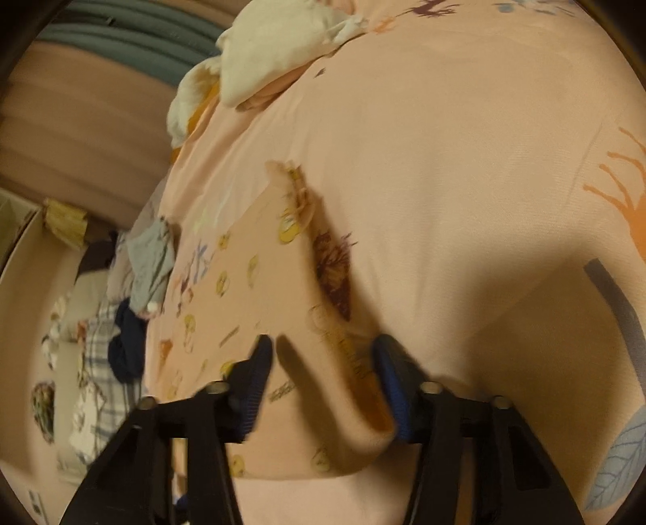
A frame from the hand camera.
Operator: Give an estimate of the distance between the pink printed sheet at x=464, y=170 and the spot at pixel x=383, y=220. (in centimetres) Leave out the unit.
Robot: 5.0
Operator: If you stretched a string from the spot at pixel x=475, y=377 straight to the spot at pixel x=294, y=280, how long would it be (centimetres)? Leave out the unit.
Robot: 9.9
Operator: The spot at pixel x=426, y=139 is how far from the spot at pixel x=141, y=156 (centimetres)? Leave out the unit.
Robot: 154.3
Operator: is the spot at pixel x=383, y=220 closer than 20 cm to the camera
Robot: Yes.
